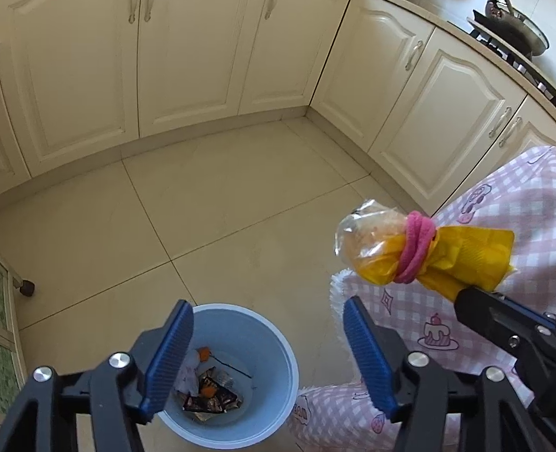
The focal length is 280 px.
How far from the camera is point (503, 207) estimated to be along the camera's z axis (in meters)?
0.205

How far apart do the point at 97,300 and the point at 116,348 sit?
0.147 metres

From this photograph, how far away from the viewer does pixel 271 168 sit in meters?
1.115

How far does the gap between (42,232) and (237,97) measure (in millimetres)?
893

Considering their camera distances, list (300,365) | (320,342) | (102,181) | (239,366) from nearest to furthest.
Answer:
(239,366) < (300,365) < (320,342) < (102,181)

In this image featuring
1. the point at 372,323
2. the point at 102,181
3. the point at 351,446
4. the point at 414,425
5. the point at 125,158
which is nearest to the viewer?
the point at 414,425

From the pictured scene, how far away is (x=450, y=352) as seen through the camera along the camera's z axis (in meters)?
0.255

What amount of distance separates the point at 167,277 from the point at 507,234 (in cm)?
77.1

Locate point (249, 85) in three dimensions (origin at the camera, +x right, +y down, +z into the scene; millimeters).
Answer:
(-111, -573, 1047)

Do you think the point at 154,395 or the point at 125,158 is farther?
the point at 125,158

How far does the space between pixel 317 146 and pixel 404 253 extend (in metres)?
1.256

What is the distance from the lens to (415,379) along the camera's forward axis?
6.8 centimetres

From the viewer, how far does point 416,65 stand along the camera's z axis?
0.865 meters

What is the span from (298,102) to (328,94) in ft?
0.511

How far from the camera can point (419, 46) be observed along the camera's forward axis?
2.667 ft

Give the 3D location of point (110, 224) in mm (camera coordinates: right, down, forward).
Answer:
(-524, -6, 773)

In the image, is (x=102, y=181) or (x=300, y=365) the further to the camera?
(x=102, y=181)

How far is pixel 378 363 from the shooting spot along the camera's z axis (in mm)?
79

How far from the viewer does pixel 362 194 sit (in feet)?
3.844

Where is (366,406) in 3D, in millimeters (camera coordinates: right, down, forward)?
(114, 225, 291)

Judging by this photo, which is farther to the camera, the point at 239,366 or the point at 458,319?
the point at 239,366

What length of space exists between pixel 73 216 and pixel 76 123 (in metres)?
0.305

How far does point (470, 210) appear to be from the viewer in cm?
25.3
